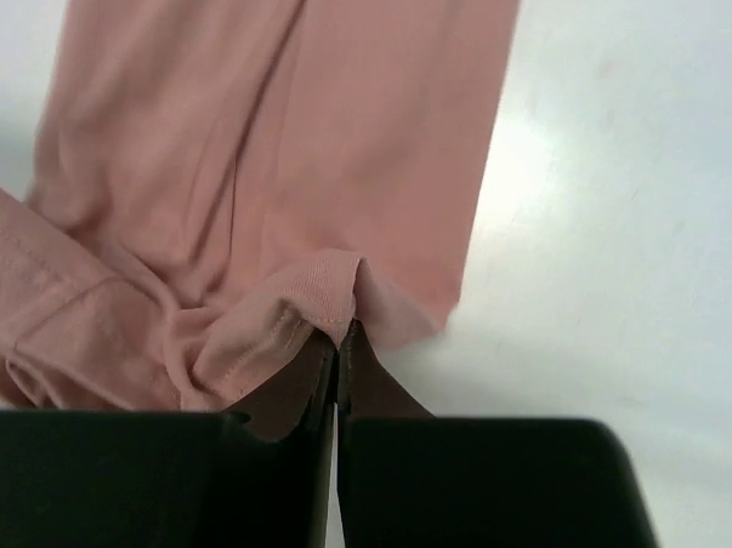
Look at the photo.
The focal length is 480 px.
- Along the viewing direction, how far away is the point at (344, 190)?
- In this image, the depth of the point at (344, 190) is roughly 22.0 cm.
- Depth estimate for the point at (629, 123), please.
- From where the picture was taken, the point at (629, 123) is about 20.8 cm away.
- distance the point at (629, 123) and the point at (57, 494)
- Taking depth into account, the point at (629, 123) and the point at (57, 494) are 23.8 cm apart.
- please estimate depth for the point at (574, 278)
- From the viewpoint of this photo, the point at (574, 278) is 21.2 cm away.
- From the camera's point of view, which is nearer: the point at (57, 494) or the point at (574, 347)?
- Out of the point at (57, 494) and the point at (574, 347), closest to the camera is the point at (57, 494).
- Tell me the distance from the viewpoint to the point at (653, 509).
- The point at (653, 509) lies at roughly 21.1 cm from the camera.
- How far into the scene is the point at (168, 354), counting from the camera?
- The depth of the point at (168, 354) is 21.0 cm.
